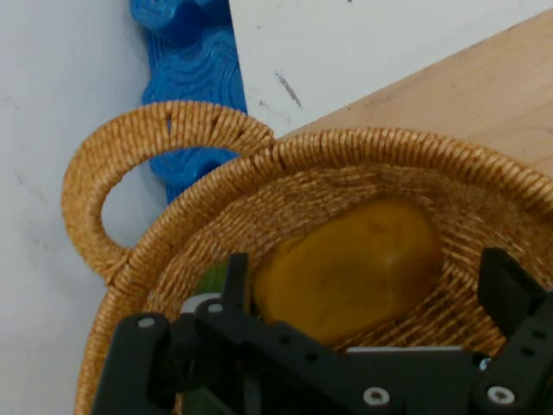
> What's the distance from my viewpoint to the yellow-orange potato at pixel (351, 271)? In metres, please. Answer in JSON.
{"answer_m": 0.226}
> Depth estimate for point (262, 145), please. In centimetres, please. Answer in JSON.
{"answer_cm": 22.6}
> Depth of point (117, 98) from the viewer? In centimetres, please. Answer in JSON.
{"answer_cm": 46.6}
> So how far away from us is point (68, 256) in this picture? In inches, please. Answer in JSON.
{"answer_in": 14.8}
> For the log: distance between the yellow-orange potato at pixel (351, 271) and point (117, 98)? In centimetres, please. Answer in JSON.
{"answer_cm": 32.1}
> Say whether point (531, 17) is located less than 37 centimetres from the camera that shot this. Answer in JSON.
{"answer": true}
